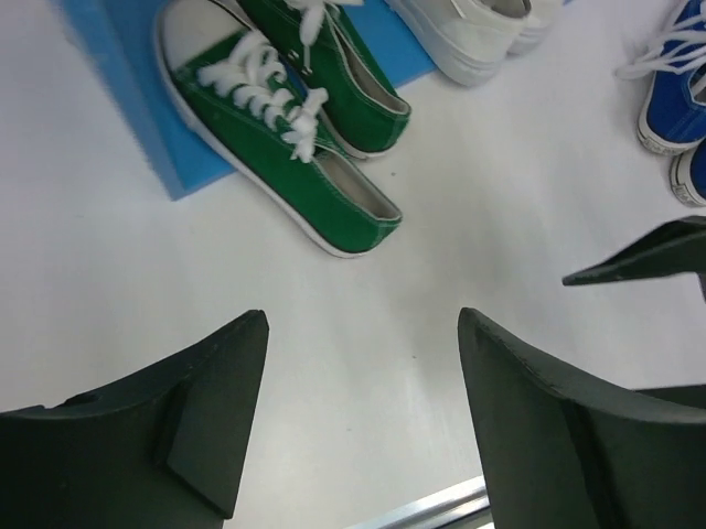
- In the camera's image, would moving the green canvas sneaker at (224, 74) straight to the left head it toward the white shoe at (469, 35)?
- No.
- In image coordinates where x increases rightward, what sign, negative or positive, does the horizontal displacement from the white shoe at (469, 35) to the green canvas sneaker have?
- Negative.
